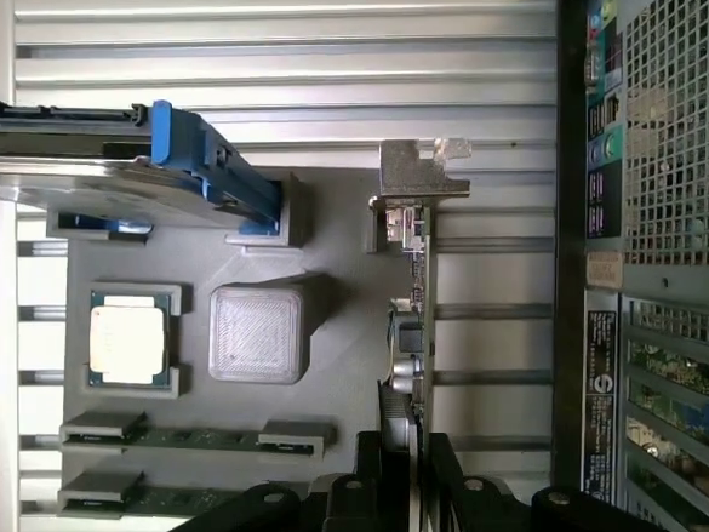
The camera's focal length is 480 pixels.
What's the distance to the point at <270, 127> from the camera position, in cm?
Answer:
Its depth is about 27.9 centimeters.
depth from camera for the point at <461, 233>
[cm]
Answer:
It's roughly 27.3 centimeters from the lens.
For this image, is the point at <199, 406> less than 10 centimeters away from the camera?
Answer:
no
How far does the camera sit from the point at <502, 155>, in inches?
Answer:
10.7 inches from the camera.
